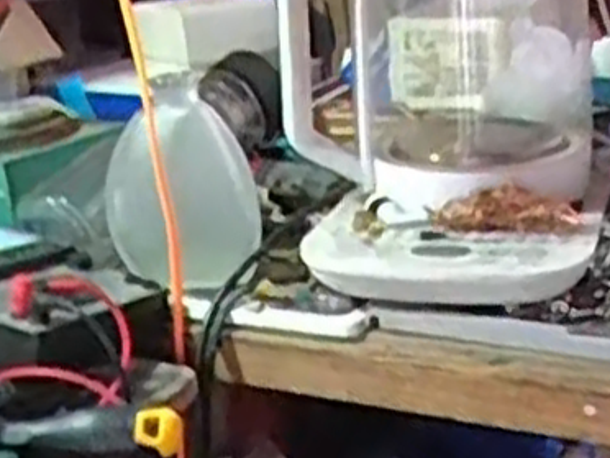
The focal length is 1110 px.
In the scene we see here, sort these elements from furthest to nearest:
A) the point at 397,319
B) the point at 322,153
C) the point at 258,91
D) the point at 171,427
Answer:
the point at 258,91 → the point at 322,153 → the point at 397,319 → the point at 171,427

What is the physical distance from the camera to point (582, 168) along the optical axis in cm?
68.4

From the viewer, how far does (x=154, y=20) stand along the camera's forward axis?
88.6cm

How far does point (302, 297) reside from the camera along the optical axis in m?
0.658

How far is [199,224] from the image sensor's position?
26.93 inches

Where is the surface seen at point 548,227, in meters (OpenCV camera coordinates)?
(0.137, -0.001, 0.619)

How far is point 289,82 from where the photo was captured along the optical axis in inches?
26.33

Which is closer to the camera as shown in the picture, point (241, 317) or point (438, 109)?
point (241, 317)

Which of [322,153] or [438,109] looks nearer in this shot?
[322,153]

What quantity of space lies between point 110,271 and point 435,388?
0.690 feet

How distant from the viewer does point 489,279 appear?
0.595 m

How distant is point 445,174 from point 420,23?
0.155m

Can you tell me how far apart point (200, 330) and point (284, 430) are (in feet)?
0.952

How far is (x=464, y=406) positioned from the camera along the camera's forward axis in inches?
22.45

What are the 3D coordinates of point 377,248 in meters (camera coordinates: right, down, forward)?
(0.041, 0.011, 0.619)

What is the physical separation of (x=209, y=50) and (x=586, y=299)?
0.396 metres

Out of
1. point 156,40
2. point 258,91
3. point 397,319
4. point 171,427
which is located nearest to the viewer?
point 171,427

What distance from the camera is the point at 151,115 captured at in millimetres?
662

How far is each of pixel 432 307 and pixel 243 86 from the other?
256 mm

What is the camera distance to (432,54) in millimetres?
776

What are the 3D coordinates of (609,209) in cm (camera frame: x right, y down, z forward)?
(17.8, -1.1, 64.0)

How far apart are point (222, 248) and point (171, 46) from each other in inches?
9.96

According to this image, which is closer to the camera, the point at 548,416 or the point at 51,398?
the point at 548,416
